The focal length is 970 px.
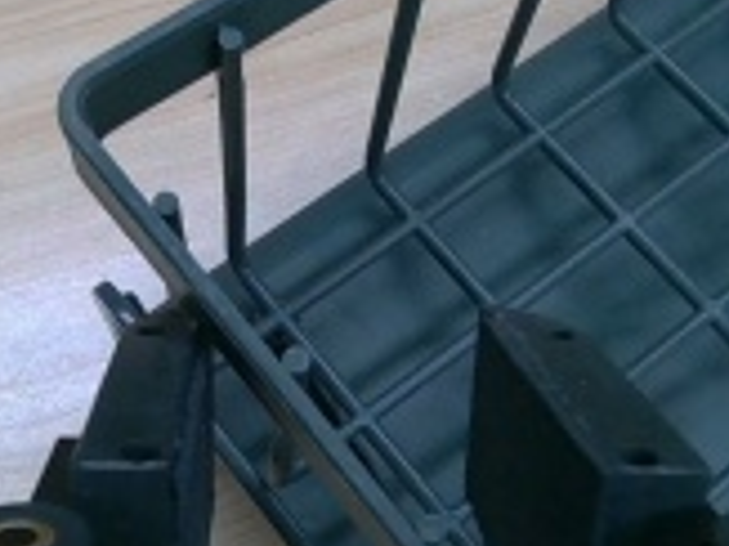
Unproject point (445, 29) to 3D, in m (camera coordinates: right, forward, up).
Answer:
(0.017, 0.230, 0.056)

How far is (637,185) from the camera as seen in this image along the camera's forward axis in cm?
19.9

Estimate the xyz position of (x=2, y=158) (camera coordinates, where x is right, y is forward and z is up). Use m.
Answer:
(-0.078, 0.204, 0.025)

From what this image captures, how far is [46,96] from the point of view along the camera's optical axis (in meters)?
0.211

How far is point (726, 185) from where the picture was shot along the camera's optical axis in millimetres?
203

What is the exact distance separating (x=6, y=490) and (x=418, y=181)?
0.099 m

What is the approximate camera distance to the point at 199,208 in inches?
8.07

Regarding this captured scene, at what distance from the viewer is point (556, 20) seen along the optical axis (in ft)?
0.767

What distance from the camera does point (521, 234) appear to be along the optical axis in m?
0.190

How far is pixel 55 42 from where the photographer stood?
0.217 m

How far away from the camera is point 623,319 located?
0.619ft

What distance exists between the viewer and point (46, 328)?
7.48 inches

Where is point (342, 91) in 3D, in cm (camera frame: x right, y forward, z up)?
(-0.6, 22.0, 4.0)
